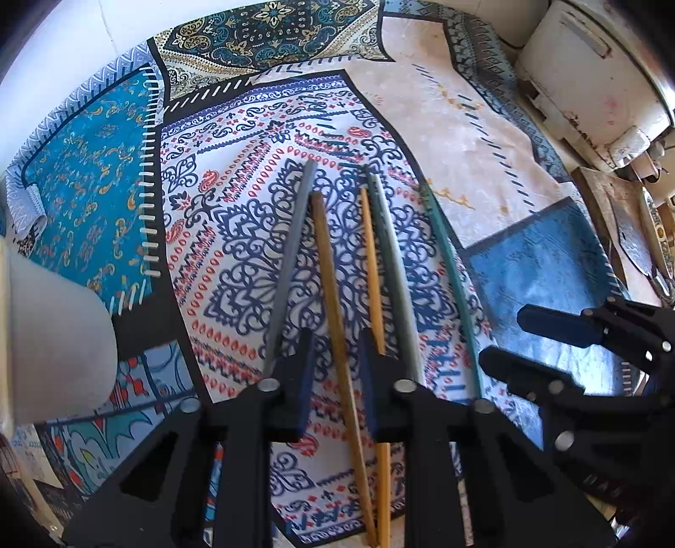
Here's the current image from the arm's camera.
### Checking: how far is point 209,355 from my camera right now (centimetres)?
Roughly 11.9 centimetres.

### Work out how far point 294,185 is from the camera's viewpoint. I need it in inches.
Roughly 6.0 inches.

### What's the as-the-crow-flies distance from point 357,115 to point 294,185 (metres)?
Roughly 0.083 metres.

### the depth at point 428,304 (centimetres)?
Roughly 14.1 centimetres.

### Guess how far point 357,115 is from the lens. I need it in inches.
Roughly 6.9 inches.

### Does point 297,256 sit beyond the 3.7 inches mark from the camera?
Yes.

